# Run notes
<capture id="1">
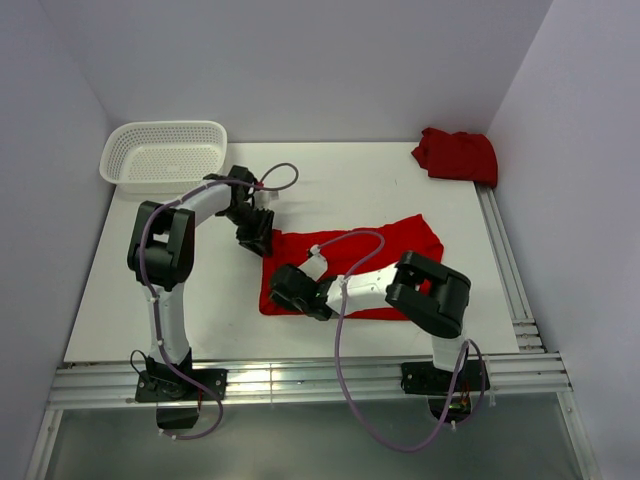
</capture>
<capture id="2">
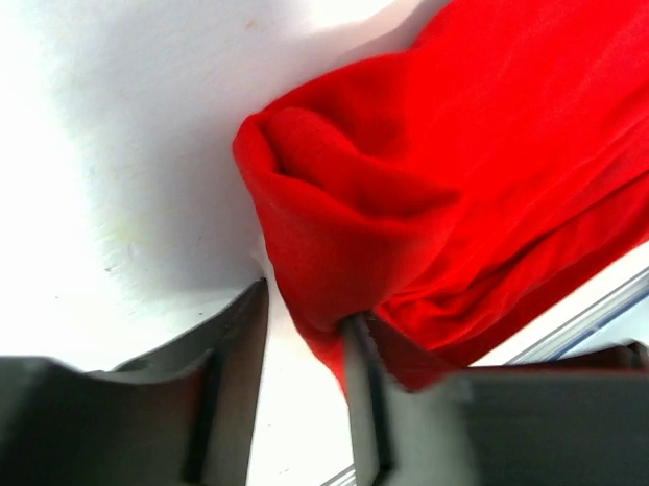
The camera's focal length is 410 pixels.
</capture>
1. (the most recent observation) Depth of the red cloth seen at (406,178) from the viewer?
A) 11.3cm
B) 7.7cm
A) 11.3cm
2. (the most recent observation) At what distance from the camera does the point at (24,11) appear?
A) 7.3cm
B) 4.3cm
A) 7.3cm
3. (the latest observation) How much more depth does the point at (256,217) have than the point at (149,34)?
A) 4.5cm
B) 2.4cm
A) 4.5cm
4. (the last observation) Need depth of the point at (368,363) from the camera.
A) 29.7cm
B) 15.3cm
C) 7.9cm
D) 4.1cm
C) 7.9cm
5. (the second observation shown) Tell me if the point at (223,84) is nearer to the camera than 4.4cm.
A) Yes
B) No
B) No
